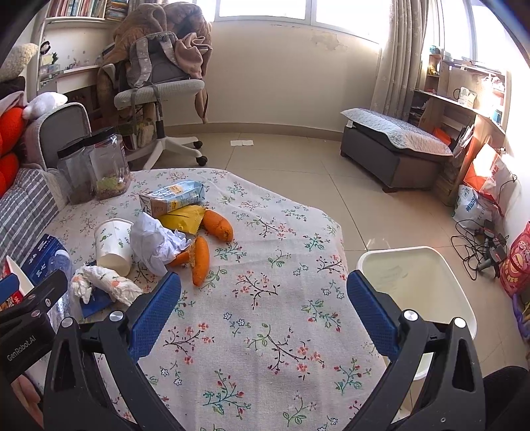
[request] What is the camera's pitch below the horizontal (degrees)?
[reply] 39
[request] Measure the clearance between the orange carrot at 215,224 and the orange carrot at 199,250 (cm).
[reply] 2.2
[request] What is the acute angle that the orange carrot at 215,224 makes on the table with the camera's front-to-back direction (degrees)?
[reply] 46
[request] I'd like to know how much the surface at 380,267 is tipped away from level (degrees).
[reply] 85
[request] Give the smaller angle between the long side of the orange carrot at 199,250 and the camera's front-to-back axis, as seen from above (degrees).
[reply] 13
